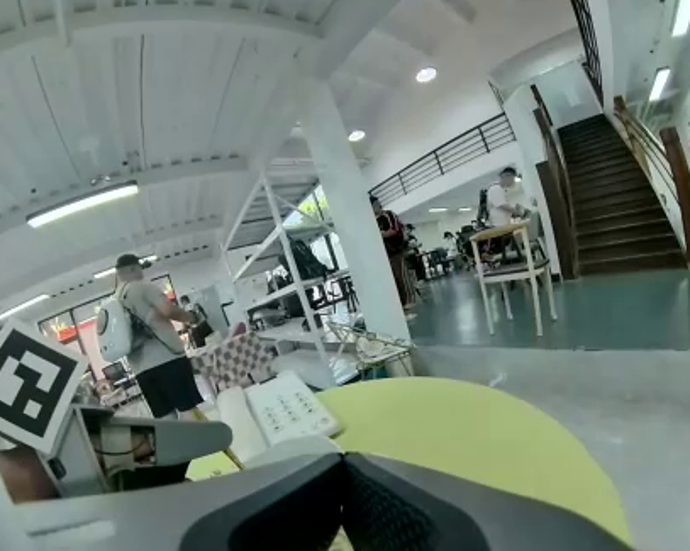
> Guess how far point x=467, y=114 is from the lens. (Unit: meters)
5.207 m
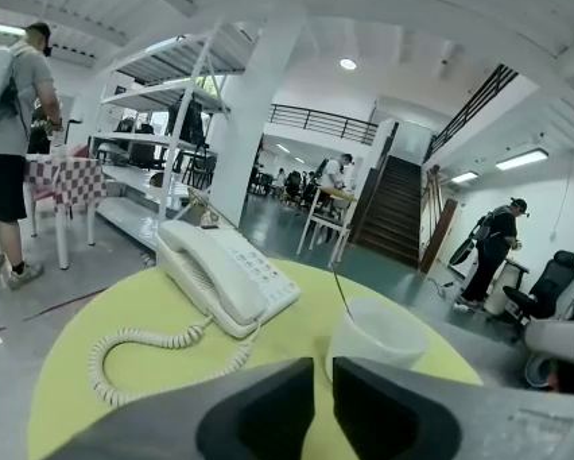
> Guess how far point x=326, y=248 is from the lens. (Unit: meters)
2.382 m
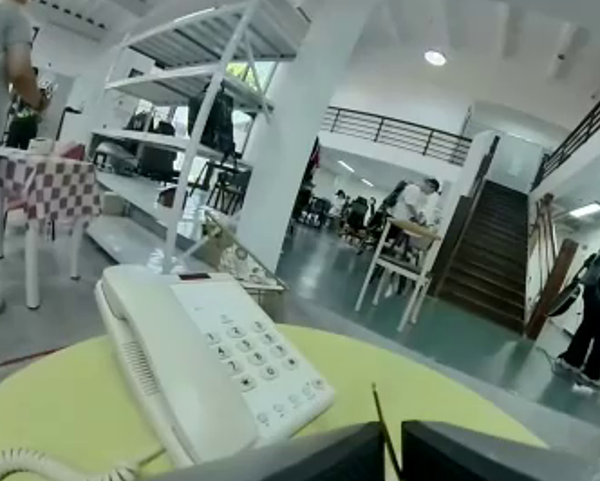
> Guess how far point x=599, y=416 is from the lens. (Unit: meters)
0.805 m
